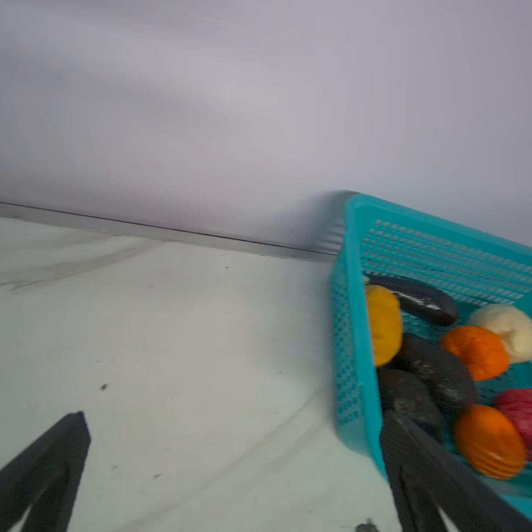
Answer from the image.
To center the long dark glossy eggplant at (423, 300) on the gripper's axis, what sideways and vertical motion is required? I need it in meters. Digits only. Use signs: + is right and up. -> 0.234, -0.119
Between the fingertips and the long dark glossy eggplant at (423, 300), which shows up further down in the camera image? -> the fingertips
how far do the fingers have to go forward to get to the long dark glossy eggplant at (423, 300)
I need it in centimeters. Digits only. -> 24.9
